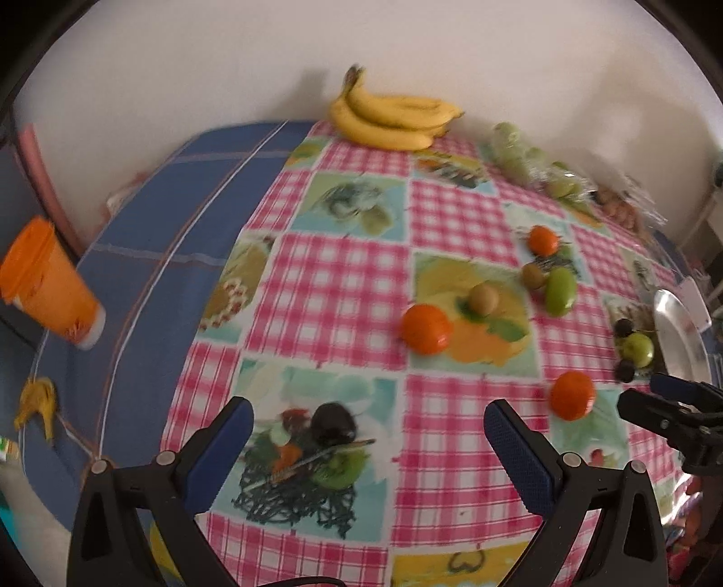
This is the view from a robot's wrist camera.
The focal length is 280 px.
**What's the camera's distance to pixel (402,506)?**
14.6 cm

**Depth to pixel (231,256), please.**
23.9 cm

**When you look at this photo, can you tell me which of the two, pixel (370,368) or pixel (382,270), is positioned farther away from the camera that took it?**
Pixel (382,270)

